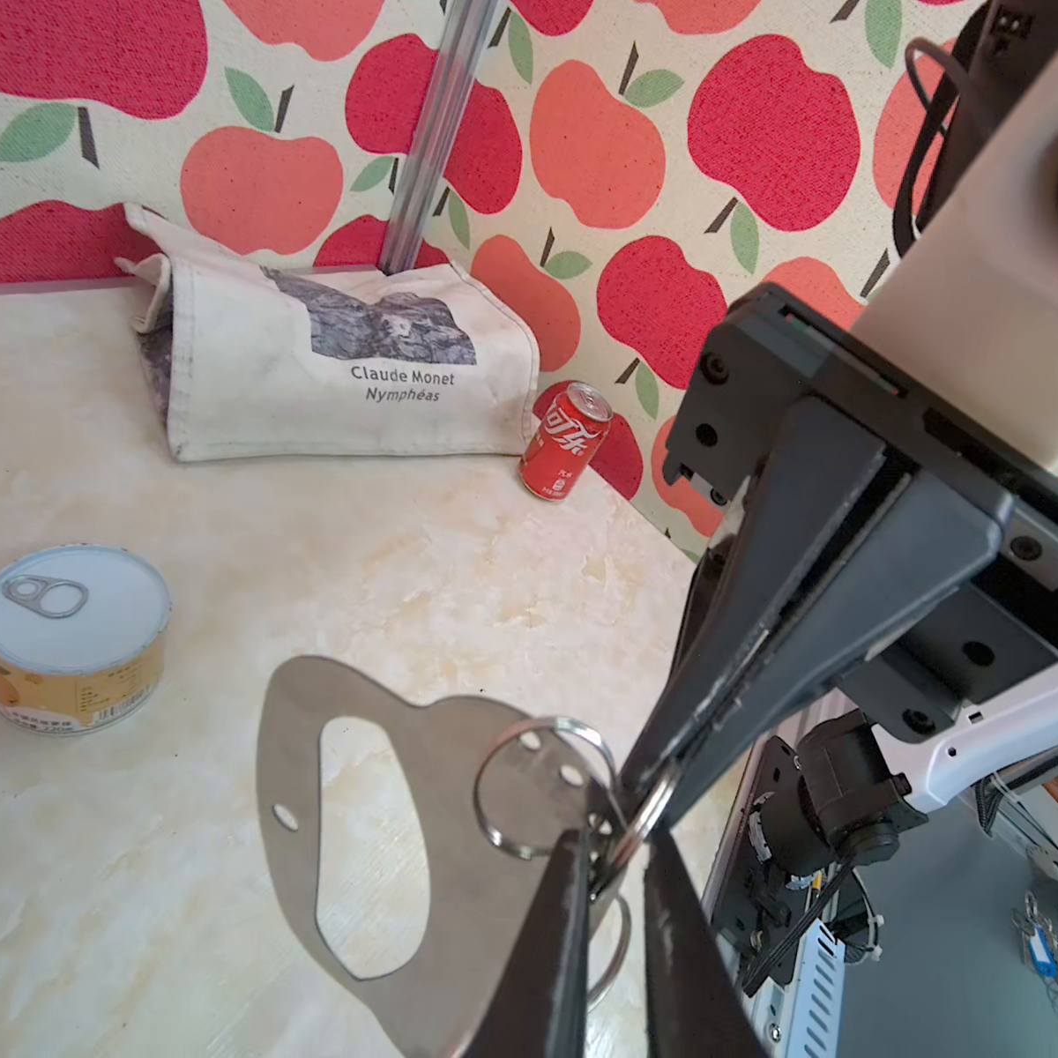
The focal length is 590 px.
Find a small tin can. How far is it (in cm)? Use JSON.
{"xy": [72, 631], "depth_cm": 29.7}
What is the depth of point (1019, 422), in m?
0.12
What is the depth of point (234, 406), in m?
0.47
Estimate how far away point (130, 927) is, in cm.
28.4
